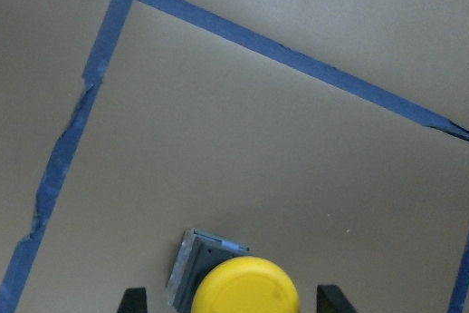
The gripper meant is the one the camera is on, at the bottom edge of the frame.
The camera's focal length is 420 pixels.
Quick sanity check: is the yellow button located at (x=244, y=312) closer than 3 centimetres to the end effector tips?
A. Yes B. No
A.
